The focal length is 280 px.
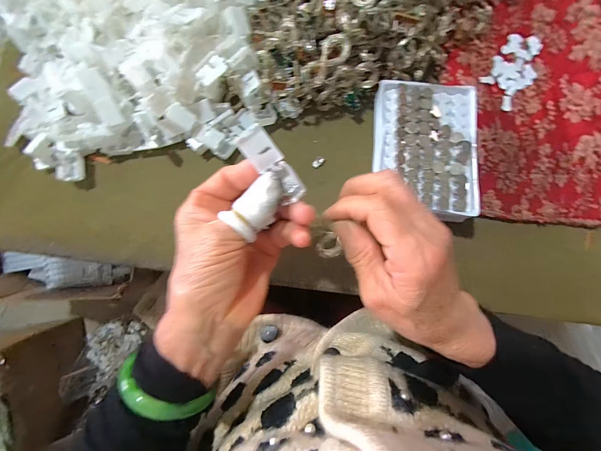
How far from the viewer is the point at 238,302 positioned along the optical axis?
0.18 m

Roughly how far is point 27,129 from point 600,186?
1.903ft

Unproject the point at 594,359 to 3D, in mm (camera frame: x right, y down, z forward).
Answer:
(937, 426, 876)

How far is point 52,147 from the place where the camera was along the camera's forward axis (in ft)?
0.88

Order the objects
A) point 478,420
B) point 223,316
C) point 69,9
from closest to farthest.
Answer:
point 223,316
point 478,420
point 69,9

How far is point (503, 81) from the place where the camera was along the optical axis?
0.987 feet

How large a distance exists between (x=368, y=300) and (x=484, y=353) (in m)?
0.09

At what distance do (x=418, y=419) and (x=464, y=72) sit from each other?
0.33m

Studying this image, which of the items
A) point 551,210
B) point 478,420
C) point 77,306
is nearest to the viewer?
point 478,420

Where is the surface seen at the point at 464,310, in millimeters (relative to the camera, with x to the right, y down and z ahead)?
(114, 59, 191)

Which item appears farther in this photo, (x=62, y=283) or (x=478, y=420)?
(x=62, y=283)

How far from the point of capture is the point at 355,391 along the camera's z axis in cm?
19.9

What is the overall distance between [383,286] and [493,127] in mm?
229

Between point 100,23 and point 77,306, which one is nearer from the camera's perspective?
point 100,23

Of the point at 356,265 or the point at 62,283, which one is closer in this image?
the point at 356,265

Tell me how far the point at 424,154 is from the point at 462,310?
0.471 feet

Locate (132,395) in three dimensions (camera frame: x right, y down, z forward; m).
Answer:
(-0.117, 0.119, 0.193)

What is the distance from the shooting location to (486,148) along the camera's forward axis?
0.28 metres

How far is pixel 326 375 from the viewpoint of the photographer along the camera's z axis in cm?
20.2

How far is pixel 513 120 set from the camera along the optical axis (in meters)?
0.29

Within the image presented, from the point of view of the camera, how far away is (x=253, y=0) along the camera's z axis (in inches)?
10.27

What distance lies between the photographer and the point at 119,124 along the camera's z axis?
10.15 inches

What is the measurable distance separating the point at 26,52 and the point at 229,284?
1.074ft
